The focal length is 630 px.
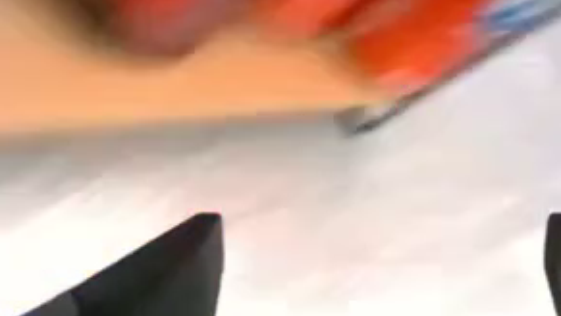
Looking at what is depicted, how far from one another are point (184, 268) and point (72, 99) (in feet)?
0.406

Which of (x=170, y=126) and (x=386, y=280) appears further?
(x=386, y=280)

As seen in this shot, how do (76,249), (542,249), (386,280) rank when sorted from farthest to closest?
(542,249), (386,280), (76,249)

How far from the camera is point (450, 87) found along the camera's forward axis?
1.389 ft

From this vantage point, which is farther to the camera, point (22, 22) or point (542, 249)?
point (542, 249)

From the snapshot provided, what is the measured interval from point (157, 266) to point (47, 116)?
0.118 m

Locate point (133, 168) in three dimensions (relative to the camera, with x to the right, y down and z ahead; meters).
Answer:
(-0.058, 0.004, 0.255)

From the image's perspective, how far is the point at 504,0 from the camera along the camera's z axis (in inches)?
9.11

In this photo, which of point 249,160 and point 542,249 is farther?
point 542,249

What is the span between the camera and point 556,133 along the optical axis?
19.49 inches

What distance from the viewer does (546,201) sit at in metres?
0.443

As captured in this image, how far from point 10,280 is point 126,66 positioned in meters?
0.080

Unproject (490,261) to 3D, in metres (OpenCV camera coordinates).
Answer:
(0.128, 0.062, 0.373)

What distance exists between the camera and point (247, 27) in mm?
248

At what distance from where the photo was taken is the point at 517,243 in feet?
1.307

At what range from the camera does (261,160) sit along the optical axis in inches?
11.68

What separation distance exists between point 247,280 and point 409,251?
0.106 metres

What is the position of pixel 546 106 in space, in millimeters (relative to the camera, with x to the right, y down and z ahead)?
(222, -43, 505)

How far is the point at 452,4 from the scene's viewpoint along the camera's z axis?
0.239 m

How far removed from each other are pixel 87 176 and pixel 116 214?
1.8 centimetres

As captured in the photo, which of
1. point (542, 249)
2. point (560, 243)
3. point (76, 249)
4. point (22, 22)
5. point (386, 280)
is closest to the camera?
point (560, 243)

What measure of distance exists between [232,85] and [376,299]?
135mm

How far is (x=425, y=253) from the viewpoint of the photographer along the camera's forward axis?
340mm
